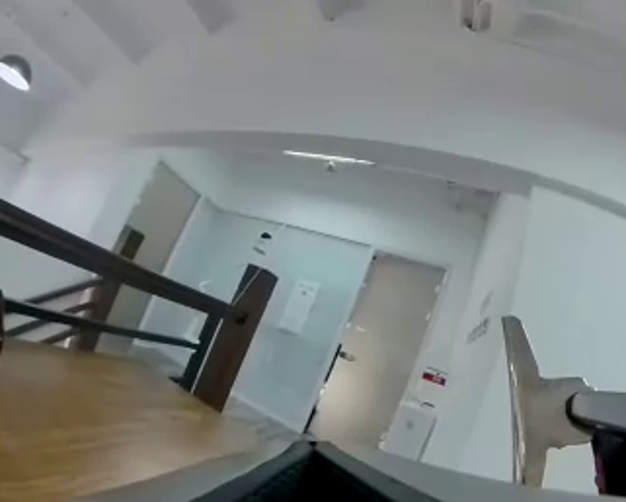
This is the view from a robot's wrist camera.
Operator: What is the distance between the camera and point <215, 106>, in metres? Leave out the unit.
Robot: 2.31
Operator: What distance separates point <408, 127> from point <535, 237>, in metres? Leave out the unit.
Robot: 0.90
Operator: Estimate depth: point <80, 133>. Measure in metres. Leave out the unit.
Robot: 3.28
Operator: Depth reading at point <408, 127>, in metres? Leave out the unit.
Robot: 1.63
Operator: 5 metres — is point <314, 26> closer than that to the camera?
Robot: yes
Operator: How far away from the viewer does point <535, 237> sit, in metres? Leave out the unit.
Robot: 1.24
